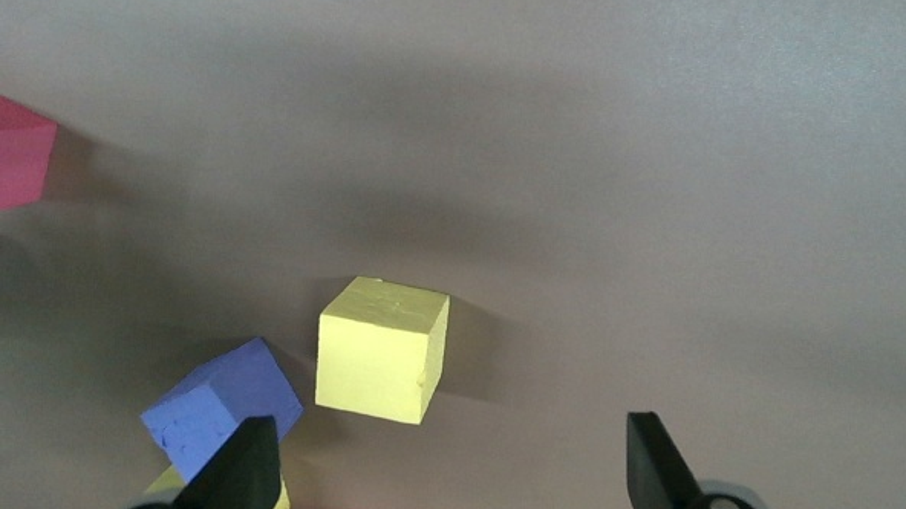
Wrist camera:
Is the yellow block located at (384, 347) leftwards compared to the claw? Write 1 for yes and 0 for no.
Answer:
1
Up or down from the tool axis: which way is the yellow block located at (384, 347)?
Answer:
down
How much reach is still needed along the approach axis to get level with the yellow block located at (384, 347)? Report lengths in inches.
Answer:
6.3
